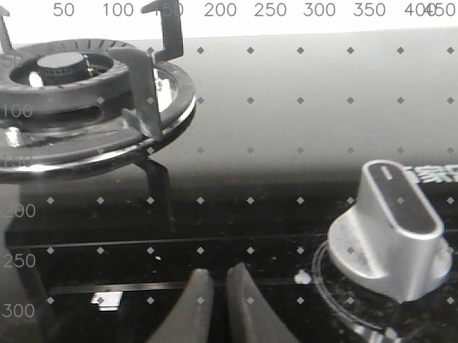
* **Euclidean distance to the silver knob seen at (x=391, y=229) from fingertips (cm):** 5.9
